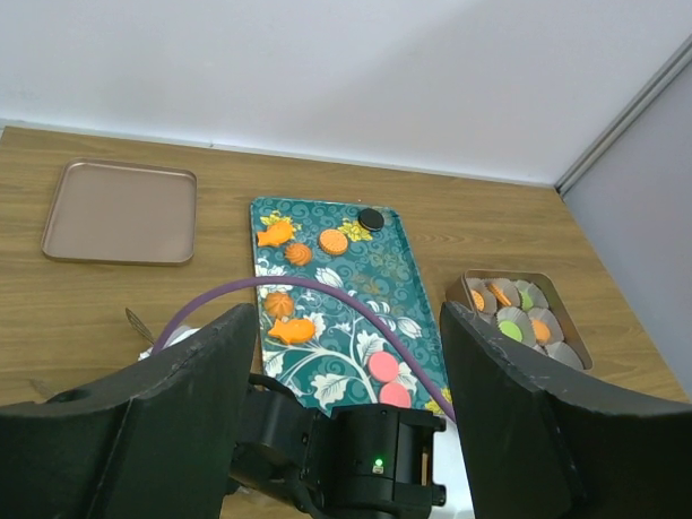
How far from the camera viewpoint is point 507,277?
2.481 feet

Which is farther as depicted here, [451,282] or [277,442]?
[451,282]

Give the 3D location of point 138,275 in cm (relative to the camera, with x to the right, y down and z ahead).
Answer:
(-27.2, 2.1, 58.0)

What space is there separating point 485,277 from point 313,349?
0.330m

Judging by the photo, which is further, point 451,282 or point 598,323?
point 598,323

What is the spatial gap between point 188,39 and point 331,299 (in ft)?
1.397

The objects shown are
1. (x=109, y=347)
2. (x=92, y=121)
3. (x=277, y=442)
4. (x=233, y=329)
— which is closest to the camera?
(x=233, y=329)

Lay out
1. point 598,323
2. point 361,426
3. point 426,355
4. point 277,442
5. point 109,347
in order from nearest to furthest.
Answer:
point 277,442 → point 361,426 → point 109,347 → point 426,355 → point 598,323

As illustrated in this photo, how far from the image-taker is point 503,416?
88 mm

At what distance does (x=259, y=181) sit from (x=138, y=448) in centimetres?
71.7

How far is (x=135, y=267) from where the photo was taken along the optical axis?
1.922 ft

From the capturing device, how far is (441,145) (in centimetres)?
90.0

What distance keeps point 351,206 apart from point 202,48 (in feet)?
1.095

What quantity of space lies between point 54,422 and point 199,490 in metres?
0.054

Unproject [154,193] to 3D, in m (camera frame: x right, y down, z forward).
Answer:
(-0.290, -0.099, 0.669)

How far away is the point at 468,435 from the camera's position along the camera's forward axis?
0.376 feet

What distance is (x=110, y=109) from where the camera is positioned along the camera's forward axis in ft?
2.272

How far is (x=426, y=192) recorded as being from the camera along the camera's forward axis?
889 mm

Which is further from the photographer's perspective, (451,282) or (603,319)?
(603,319)

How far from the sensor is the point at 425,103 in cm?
80.6

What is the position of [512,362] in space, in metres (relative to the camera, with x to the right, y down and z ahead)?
(0.035, 0.021, 0.091)

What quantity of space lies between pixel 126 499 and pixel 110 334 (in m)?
0.521

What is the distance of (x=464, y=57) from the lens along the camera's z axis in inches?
29.24
